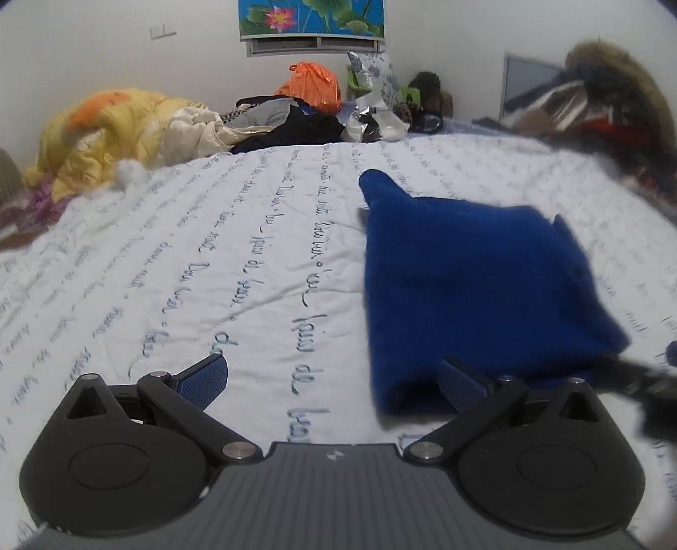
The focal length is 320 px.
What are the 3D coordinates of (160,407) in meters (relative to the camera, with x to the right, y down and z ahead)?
(-0.046, 0.034, 0.068)

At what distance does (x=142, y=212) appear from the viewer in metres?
0.44

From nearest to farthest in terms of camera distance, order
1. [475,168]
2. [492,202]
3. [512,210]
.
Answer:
[512,210]
[492,202]
[475,168]

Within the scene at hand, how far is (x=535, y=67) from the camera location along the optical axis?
1.58m

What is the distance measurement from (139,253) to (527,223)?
459 millimetres

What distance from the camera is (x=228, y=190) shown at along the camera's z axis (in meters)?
0.49

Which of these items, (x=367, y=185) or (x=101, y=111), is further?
(x=101, y=111)

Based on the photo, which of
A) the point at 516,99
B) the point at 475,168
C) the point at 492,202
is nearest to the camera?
the point at 492,202

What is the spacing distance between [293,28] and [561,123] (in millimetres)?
1843

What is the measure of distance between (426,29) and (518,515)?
10.897 ft

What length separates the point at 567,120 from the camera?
1.19m

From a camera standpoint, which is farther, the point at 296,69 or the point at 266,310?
the point at 296,69

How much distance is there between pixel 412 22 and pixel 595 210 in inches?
109.35

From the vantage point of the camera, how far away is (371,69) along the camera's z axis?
2086 mm

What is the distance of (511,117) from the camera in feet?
5.52

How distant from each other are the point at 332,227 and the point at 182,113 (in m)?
0.62

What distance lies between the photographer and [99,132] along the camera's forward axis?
0.61m

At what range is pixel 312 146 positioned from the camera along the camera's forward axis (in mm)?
704

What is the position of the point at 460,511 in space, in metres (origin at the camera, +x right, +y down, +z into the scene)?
(0.020, 0.039, 0.039)

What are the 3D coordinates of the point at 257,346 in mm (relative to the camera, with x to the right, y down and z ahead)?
(-59, 53, 227)

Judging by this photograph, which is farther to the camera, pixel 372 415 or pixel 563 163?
pixel 563 163

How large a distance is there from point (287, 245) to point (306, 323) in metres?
0.12

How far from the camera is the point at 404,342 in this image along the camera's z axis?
0.624ft
